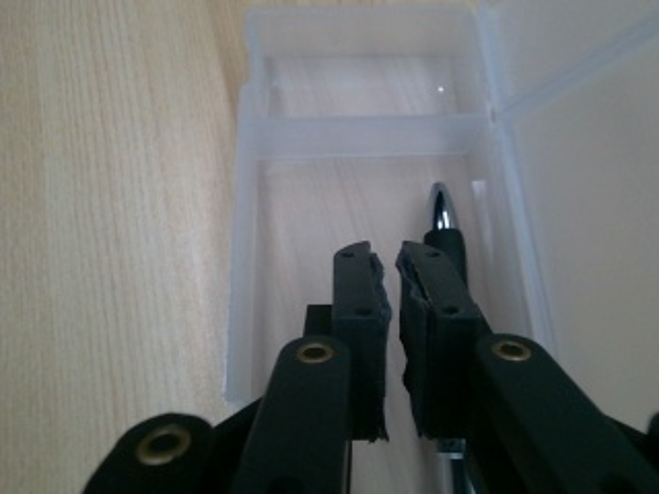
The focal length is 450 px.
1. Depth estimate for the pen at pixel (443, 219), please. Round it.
5 in
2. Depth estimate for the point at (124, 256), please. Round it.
5 in
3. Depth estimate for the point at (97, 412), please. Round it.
5 in
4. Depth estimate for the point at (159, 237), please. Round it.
5 in
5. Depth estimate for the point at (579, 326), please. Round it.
5 in
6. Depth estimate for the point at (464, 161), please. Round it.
6 in
